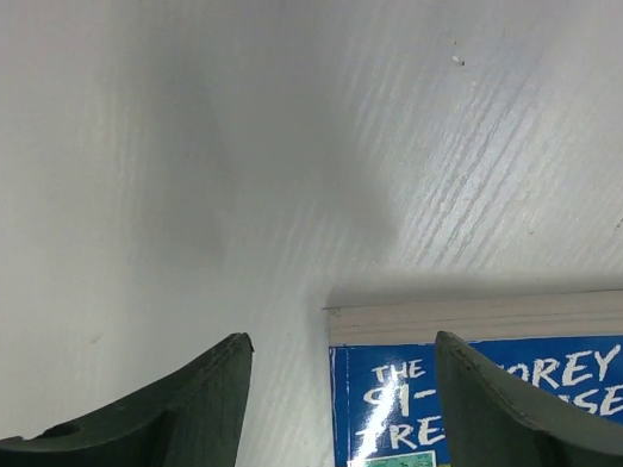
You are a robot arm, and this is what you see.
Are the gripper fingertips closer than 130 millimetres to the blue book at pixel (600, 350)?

Yes

